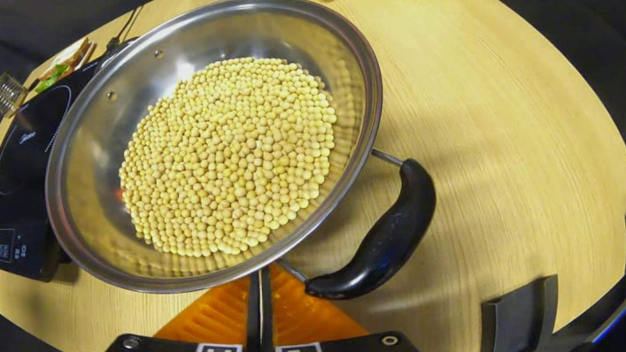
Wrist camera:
What's the depth of the induction cooktop at (29, 175) in this frame?
approximately 7.5 in
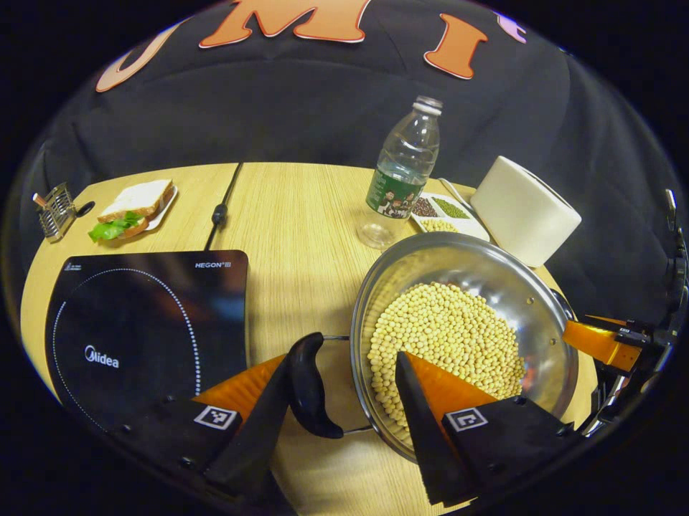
What's the depth of the steel pot at (502, 287) in this frame?
approximately 9.2 in
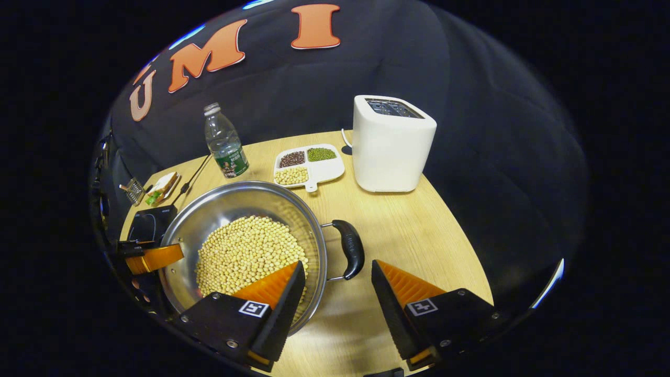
What's the depth of the pot at (230, 204) in this frame?
approximately 9.3 in
